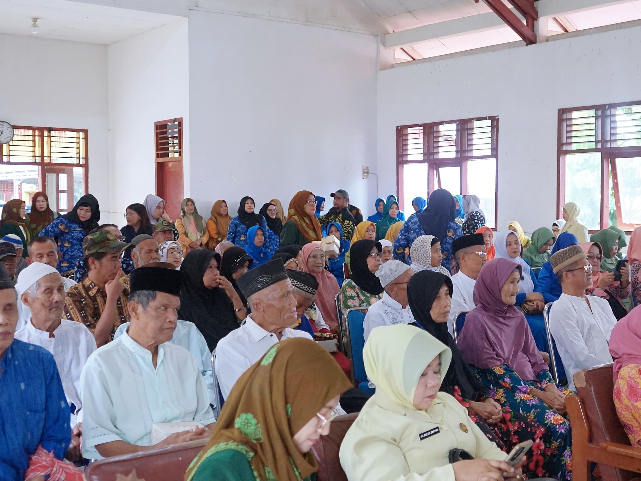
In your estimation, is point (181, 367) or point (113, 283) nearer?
point (181, 367)

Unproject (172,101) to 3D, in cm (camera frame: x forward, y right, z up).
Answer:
(1148, -208, 198)

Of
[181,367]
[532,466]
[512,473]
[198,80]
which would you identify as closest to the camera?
[512,473]

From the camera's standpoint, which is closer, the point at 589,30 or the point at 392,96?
the point at 589,30

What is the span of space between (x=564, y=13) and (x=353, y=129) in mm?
3912

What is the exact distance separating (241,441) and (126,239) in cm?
711

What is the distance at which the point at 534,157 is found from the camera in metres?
10.3

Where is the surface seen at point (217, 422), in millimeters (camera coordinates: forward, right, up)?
(1788, -223, -400)

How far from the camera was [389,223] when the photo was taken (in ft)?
35.1

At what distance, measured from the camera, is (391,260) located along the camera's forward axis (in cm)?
423

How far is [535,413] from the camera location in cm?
359

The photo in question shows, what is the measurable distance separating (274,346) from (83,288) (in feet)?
8.51

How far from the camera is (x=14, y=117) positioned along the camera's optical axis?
12219 millimetres

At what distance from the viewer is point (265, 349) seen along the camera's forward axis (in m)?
3.21

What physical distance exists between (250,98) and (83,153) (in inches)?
121

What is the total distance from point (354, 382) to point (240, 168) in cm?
765

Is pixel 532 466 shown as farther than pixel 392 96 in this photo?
No

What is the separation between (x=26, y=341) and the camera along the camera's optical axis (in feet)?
9.23

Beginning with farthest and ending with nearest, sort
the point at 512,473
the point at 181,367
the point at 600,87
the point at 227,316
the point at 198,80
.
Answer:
the point at 198,80
the point at 600,87
the point at 227,316
the point at 181,367
the point at 512,473

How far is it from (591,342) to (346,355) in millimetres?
1352

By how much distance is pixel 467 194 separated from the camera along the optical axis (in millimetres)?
11195

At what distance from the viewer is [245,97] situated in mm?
11573

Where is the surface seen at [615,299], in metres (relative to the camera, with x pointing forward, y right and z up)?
(5.34, 2.03, -0.41)
